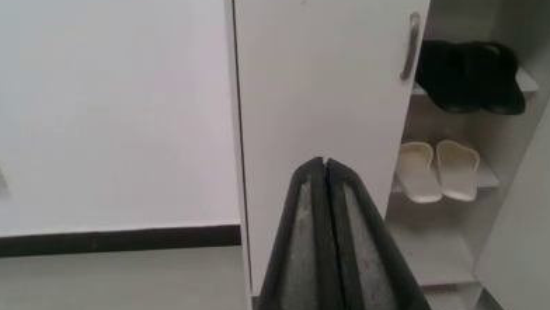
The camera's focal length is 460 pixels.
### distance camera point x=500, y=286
approximately 33.4 inches

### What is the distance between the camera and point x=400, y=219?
approximately 41.6 inches

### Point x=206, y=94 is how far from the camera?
approximately 36.5 inches

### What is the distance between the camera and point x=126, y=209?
approximately 42.9 inches

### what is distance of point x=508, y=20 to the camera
approximately 32.1 inches

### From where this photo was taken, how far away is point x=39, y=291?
approximately 42.0 inches

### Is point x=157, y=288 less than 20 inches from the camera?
nope

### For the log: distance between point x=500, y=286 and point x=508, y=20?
approximately 19.5 inches

